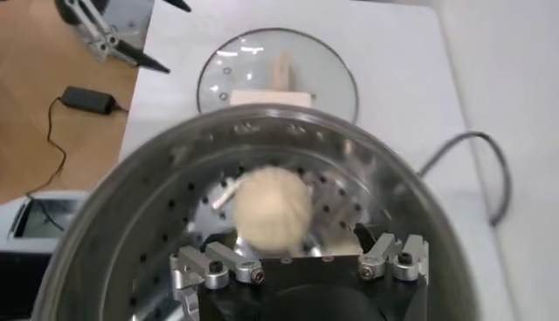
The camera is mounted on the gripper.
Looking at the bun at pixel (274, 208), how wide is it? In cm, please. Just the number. 7.1
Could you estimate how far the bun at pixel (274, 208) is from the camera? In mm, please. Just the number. 240
